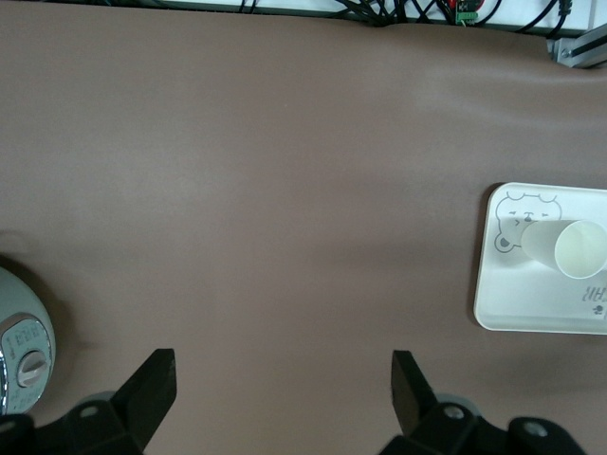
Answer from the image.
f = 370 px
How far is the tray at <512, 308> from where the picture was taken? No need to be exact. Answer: 555 mm
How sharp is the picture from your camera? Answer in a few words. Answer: Mostly clear, slightly soft
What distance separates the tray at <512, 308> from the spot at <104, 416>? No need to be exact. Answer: 587 mm
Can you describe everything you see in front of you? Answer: I'm looking down at a brownish-tan surface, with two black gripper fingers spread apart at the bottom. On the right, a white cup lies on its side on a white tray with a cartoon drawing, and on the left is part of a pale green appliance with a knob. Black cables and a bit of metal framing show along the top edge.
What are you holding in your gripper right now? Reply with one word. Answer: Nothing
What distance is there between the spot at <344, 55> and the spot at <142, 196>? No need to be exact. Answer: 335 mm
